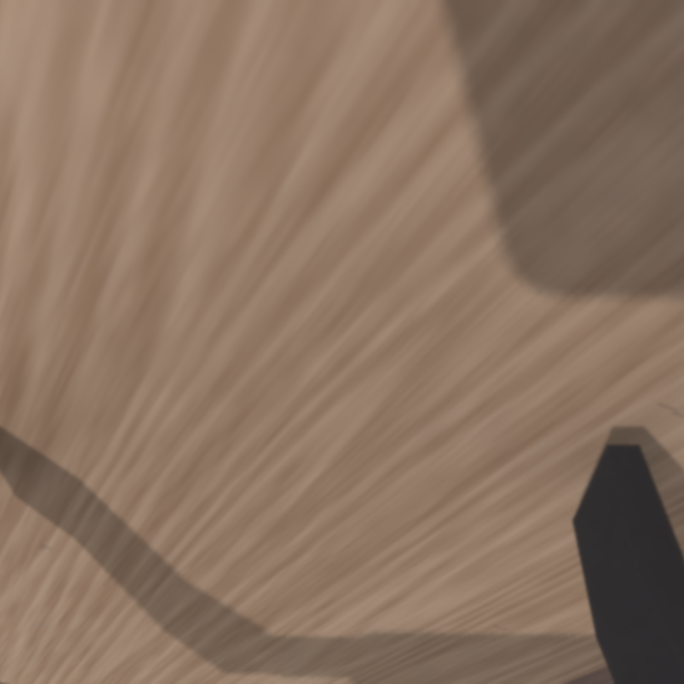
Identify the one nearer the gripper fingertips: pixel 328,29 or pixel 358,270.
pixel 358,270
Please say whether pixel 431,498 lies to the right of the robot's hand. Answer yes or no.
yes
